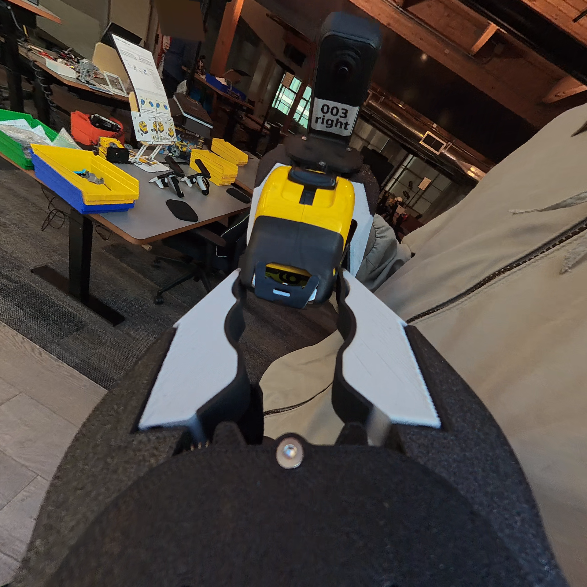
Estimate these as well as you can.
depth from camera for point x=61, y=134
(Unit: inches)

42.2 in.

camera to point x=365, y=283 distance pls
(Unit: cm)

37.1 cm.

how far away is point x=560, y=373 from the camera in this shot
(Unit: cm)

16.2 cm.

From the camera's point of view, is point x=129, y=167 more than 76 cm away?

Yes.

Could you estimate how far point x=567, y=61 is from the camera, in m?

2.456 m.

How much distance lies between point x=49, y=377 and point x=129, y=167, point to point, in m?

1.143 m.

